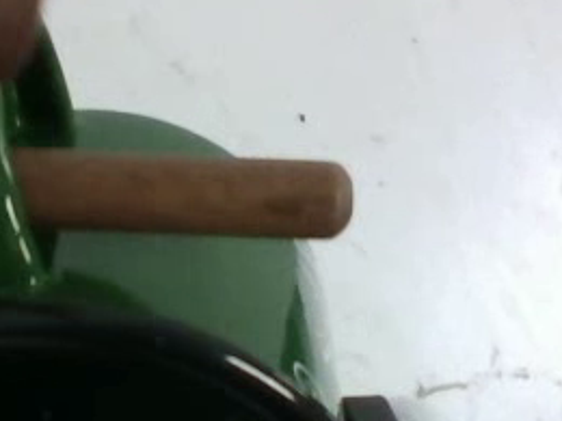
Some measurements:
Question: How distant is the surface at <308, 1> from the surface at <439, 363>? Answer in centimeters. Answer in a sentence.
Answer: The distance of the surface at <439, 363> from the surface at <308, 1> is about 13.9cm.

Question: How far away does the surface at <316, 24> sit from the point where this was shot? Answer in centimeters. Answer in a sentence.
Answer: The z-distance from the camera to the surface at <316, 24> is 46.0cm.

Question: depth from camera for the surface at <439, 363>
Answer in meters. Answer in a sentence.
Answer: Measured from the camera, the surface at <439, 363> is 0.404m away.

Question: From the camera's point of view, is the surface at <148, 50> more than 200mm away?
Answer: yep

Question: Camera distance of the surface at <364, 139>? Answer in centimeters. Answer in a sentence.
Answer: The camera sees the surface at <364, 139> at a depth of 44.2cm.

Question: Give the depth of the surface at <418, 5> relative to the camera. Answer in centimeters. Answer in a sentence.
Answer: The camera sees the surface at <418, 5> at a depth of 50.3cm.

